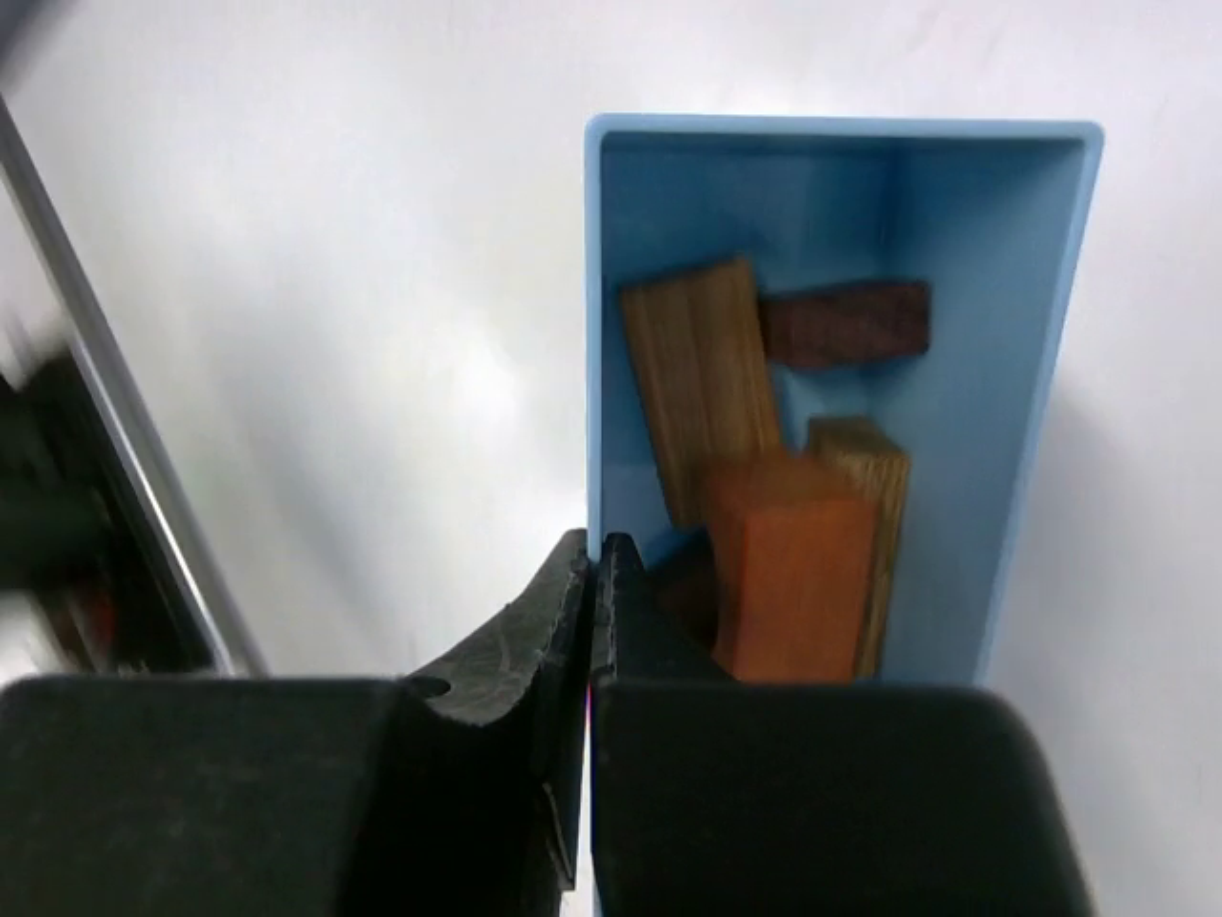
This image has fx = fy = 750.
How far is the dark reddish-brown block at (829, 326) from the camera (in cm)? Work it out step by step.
True size: about 3.4 cm
Edge pixels: (765, 336), (929, 312)
Apparent size = sqrt((929 - 765)^2 + (336 - 312)^2) = 166 px
Depth = focal length * true size / apparent size = 750 * 3.4 / 166 = 15.4 cm
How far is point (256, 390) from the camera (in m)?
0.345
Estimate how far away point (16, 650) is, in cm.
40.8
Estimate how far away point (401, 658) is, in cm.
32.4
